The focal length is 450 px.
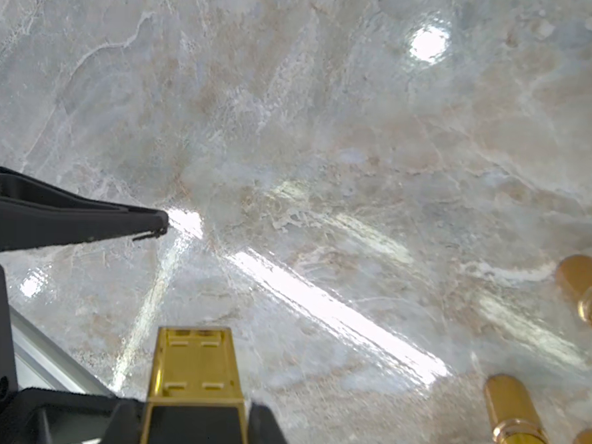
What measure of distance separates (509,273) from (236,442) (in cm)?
18.8

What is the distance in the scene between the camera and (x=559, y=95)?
21.4 centimetres

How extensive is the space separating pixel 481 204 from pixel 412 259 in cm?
4.0

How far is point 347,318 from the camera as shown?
0.257m

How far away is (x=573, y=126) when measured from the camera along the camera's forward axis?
21.6 cm

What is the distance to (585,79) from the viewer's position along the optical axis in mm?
211

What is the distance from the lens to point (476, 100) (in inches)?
8.65

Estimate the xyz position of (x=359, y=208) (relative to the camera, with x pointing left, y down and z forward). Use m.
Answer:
(-0.029, -0.008, 0.242)

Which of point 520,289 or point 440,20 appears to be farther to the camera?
point 520,289

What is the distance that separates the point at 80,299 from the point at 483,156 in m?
0.256

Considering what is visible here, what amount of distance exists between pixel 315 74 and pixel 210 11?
67 mm

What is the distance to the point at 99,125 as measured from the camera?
26.2cm

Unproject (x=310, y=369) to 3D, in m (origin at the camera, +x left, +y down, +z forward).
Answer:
(-0.004, 0.076, 0.269)

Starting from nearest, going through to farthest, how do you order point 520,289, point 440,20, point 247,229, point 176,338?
point 176,338 → point 440,20 → point 520,289 → point 247,229

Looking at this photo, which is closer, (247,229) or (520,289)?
(520,289)

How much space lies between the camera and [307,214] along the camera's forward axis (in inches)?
9.76

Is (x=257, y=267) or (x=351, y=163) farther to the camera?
(x=257, y=267)

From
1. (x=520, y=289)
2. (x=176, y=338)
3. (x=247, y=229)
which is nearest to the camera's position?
(x=176, y=338)

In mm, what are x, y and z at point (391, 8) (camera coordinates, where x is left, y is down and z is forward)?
(-43, -94, 216)

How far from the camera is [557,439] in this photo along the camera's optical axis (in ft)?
0.824

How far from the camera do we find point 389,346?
256mm

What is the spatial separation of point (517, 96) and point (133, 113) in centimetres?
19.8

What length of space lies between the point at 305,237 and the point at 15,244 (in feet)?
0.525
